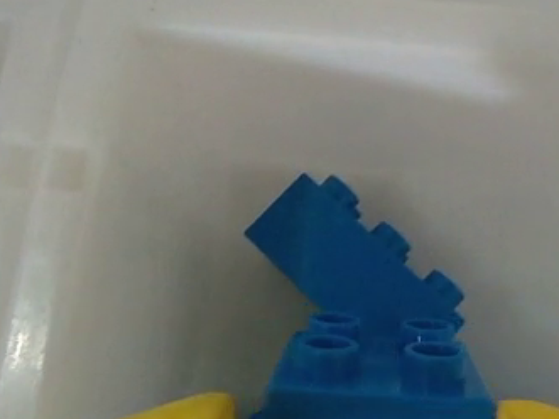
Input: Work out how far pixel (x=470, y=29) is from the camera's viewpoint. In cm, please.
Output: 10.3 cm.
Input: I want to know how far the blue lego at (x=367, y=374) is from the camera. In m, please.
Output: 0.106 m.
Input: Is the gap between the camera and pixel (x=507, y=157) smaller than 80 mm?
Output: No.
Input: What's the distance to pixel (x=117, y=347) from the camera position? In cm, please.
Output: 11.1 cm.
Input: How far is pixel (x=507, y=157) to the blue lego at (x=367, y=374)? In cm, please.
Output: 8.0 cm.
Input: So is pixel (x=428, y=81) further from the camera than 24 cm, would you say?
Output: No.
